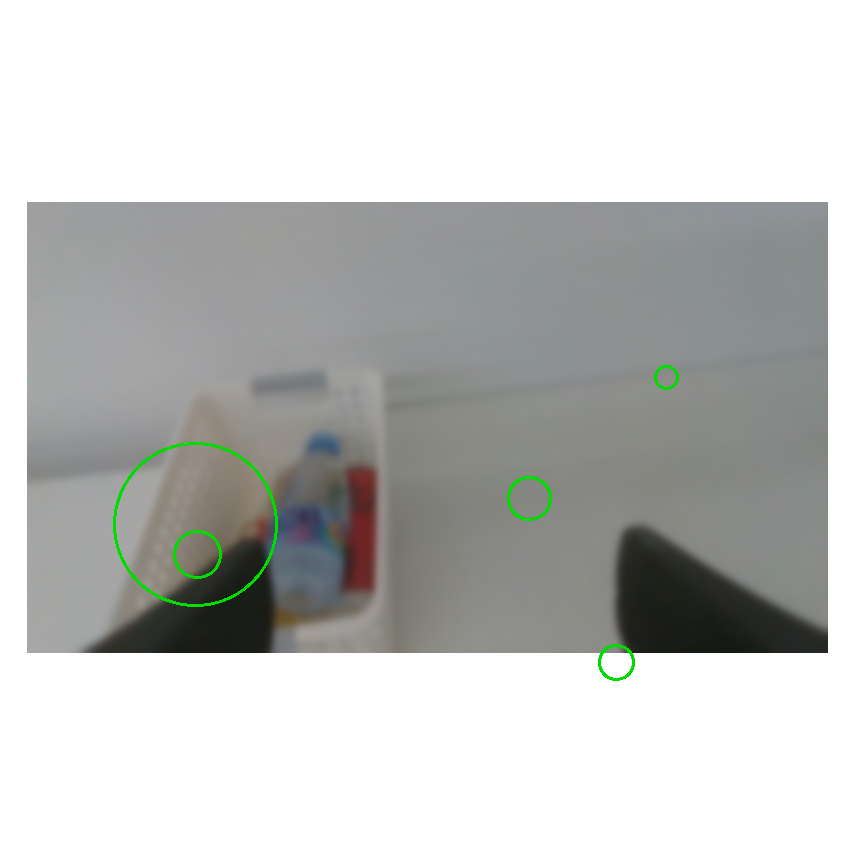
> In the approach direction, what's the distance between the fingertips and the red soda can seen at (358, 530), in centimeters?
32.6 cm.
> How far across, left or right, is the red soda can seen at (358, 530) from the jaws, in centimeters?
Left by 6.2 cm.
